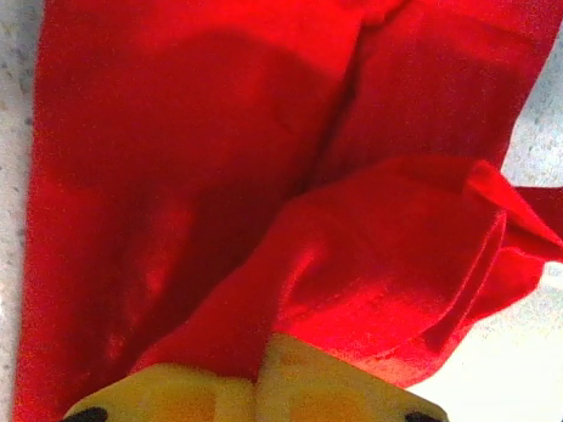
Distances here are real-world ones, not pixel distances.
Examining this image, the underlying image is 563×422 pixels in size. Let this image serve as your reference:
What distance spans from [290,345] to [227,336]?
0.037 feet

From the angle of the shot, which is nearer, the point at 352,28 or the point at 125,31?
the point at 125,31

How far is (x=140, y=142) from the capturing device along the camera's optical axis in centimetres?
12.7

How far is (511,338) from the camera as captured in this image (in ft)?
1.328

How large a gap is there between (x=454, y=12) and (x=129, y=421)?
189 millimetres

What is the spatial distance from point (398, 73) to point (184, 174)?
9.5 centimetres

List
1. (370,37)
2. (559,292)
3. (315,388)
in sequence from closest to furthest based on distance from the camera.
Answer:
(315,388), (370,37), (559,292)

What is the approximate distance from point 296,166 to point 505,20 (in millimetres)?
123

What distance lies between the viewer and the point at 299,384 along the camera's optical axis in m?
0.072

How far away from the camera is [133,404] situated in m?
0.065

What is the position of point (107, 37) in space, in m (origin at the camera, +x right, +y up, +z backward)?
(-0.043, 0.043, -0.111)

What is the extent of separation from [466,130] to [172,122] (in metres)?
0.149

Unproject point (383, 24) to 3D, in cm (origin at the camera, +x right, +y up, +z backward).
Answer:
(3.7, 6.7, -17.0)

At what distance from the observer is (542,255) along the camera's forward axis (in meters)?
0.198

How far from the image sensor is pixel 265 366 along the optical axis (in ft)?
0.252

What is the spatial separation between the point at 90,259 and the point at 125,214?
1.6cm

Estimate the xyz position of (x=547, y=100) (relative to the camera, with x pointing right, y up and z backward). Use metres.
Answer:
(0.154, 0.064, -0.280)

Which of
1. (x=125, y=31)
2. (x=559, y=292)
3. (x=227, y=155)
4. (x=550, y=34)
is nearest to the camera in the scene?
(x=125, y=31)

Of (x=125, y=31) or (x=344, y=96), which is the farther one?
(x=344, y=96)

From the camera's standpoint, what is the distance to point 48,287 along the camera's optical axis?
129 mm

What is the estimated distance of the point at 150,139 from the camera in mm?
128

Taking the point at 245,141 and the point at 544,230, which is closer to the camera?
the point at 245,141

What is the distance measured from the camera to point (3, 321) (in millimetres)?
131
